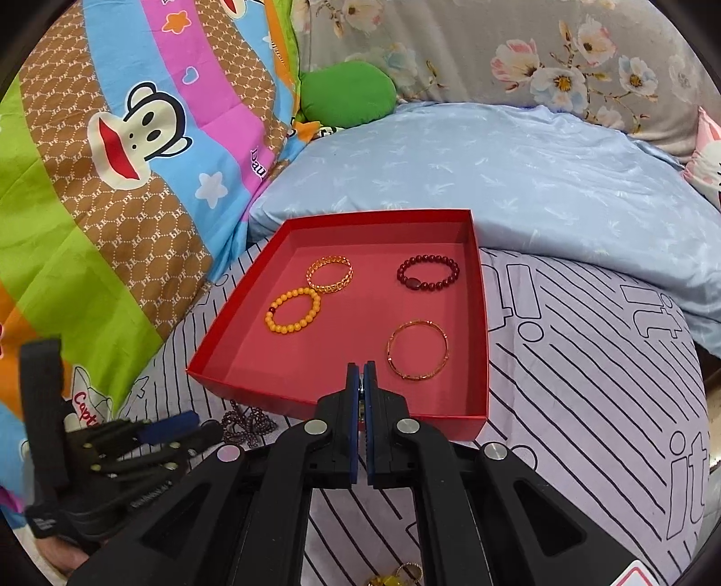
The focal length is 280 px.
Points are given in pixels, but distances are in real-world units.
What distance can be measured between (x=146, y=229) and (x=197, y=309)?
14.2 centimetres

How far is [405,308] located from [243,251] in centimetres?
31.7

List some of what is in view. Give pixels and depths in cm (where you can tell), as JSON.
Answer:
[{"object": "cartoon quilt", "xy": [113, 180]}, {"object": "blue pillow", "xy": [496, 171], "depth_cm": 38.1}, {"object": "red tray", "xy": [216, 377]}]

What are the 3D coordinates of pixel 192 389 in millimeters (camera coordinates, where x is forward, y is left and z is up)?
(251, 182, -92)

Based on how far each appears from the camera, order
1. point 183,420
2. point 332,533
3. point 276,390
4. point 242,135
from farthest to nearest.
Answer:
point 242,135 > point 276,390 > point 183,420 > point 332,533

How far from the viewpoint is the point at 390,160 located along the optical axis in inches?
18.69

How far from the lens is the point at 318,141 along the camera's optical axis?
701mm

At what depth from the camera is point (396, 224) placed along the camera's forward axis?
1.071 feet

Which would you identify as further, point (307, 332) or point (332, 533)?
point (307, 332)

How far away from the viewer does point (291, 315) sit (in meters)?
0.30

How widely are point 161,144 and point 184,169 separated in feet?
0.26

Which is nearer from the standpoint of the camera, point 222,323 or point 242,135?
point 222,323

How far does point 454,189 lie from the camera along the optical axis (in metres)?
0.36

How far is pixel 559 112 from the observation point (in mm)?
618

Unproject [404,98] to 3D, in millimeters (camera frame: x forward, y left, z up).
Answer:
(838, -162, 772)

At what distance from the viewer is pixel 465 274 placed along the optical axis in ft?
0.93

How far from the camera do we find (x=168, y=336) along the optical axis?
1.075ft

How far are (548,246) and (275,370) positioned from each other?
0.33m
